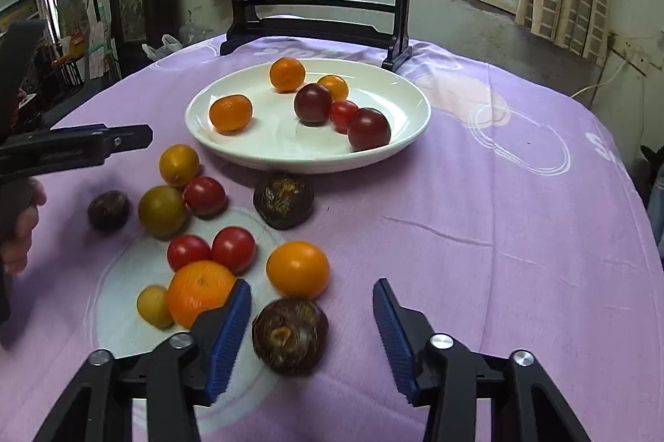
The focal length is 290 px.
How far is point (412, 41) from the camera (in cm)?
51.4
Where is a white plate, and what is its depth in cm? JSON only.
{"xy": [276, 141], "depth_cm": 26.9}
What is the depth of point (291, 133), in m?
0.278
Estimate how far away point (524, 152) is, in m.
0.264
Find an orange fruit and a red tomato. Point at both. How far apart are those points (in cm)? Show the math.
Orange fruit: pixel (202, 285), depth ~ 14.2 cm
Red tomato: pixel (234, 247), depth ~ 17.3 cm
Difference in the image plane ~ 2.0 cm
Depth difference = 17.3 - 14.2 = 3.1 cm
Distance = sqrt(difference in the image plane**2 + depth difference**2) = sqrt(2.0**2 + 3.1**2) = 3.7 cm
